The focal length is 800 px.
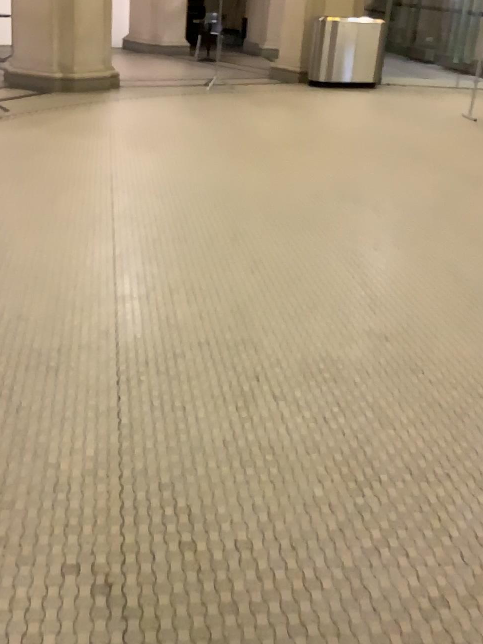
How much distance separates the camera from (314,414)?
2.97m

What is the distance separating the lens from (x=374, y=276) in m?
4.38

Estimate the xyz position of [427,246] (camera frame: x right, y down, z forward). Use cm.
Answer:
(113, -46, 494)

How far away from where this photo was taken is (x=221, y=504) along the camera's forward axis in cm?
241

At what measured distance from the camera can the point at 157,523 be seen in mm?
2302

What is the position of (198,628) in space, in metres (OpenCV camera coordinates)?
(-0.10, 0.74, 1.95)

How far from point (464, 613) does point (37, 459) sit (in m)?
1.33

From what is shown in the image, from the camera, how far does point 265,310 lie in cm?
385

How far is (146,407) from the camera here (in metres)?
2.92

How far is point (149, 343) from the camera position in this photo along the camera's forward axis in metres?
3.41

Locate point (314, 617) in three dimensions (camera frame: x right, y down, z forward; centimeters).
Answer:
(18, 73, 202)

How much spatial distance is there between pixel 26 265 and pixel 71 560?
7.61 feet

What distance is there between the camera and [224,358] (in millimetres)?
3341

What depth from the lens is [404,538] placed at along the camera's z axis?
92.4 inches

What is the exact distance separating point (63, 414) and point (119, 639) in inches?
42.1
